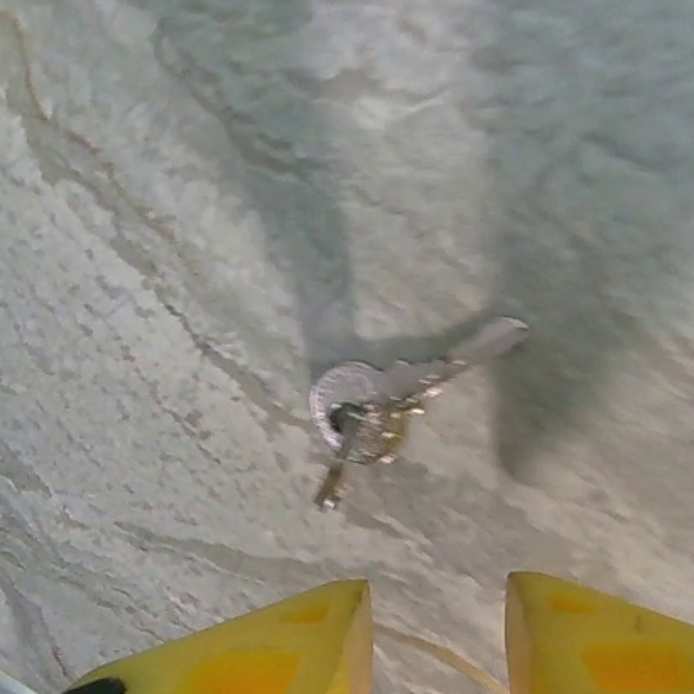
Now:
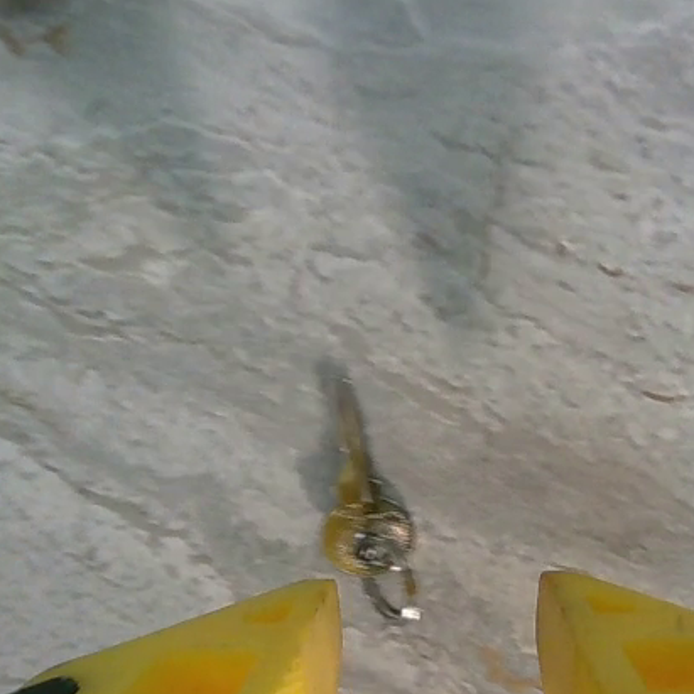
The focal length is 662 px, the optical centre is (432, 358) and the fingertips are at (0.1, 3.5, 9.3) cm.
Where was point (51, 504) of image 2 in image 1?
[164, 351]
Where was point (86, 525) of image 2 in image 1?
[198, 386]
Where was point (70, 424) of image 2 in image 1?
[209, 267]
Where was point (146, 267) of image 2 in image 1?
[360, 102]
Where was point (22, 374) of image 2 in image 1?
[168, 192]
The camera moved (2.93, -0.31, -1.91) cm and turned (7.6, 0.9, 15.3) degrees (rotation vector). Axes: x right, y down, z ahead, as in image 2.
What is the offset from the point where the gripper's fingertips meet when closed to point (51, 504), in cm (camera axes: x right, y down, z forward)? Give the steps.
In image 1: (164, 351)
Lens distortion: small
With the camera's turn undone = (164, 351) rotated by (-7.6, -0.9, -15.3) degrees = (168, 513)
Shift in x = 168 − 51 = 117 px
Pixels from centre = 168 − 432 = -264 px
Depth = (focal length × move right − pixels from centre × move ahead) ÷ shift = (662 × 2.93 − (-264) × (-1.91)) ÷ 117 = (1939.66 − 504.24) ÷ 117 = 1435.42 ÷ 117 = 12.3 cm
Right of the camera = (x − centre x) × depth ÷ focal length = (51 − 432) × 12.3 ÷ 662 = -7.1 cm
Down from the camera = (y − centre y) × depth ÷ focal length = (504 − 358) × 12.3 ÷ 662 = 2.7 cm
From the fingertips = (right, down, depth) − fingertips = (-7.1, 2.7, 12.3) − (0.1, 3.5, 9.3) = (-7.2, -0.8, 3.0) cm
Between the fingers? no
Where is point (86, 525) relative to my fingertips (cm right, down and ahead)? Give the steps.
In image 1: (198, 386)
Lens distortion: small
With the camera's turn undone = (198, 386) rotated by (-7.6, -0.9, -15.3) degrees = (209, 539)
Shift in x = 209 − 86 = 123 px
Pixels from centre = 209 − 432 = -223 px
Depth = (focal length × move right − pixels from centre × move ahead) ÷ shift = (662 × 2.93 − (-223) × (-1.91)) ÷ 123 = (1939.66 − 425.93) ÷ 123 = 1513.73 ÷ 123 = 12.3 cm
Right of the camera = (x − centre x) × depth ÷ focal length = (86 − 432) × 12.3 ÷ 662 = -6.4 cm
Down from the camera = (y − centre y) × depth ÷ focal length = (525 − 358) × 12.3 ÷ 662 = 3.1 cm
From the fingertips = (right, down, depth) − fingertips = (-6.4, 3.1, 12.3) − (0.1, 3.5, 9.3) = (-6.5, -0.4, 3.0) cm
Between the fingers? no
